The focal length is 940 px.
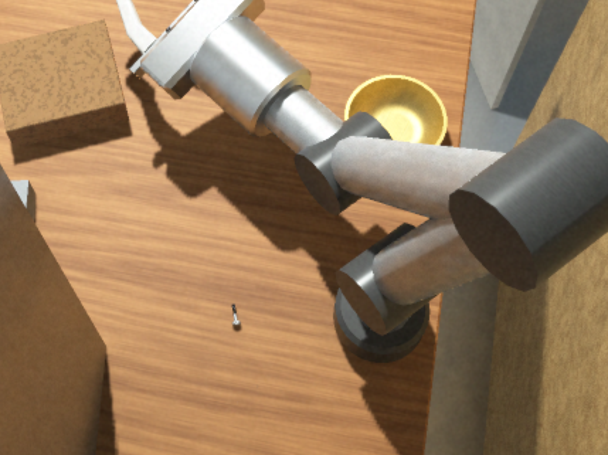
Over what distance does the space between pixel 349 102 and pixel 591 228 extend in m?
0.423

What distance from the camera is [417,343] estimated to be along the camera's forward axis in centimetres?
75.8

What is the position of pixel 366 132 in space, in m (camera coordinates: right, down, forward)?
(0.046, -0.071, 0.706)

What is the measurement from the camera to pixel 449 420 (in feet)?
5.394

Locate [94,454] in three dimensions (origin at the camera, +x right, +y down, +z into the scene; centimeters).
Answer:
(-16.1, 17.4, 72.9)

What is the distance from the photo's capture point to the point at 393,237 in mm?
681

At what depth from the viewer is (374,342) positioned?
741 millimetres

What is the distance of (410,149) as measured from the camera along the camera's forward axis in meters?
0.572

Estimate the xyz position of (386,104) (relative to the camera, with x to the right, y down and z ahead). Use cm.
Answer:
(7.4, -11.1, 85.3)

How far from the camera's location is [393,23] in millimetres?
893

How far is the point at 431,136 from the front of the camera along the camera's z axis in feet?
2.736

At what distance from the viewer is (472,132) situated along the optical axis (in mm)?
1851

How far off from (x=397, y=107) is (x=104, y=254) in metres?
0.291

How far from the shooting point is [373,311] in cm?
66.7

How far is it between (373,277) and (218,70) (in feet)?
0.664
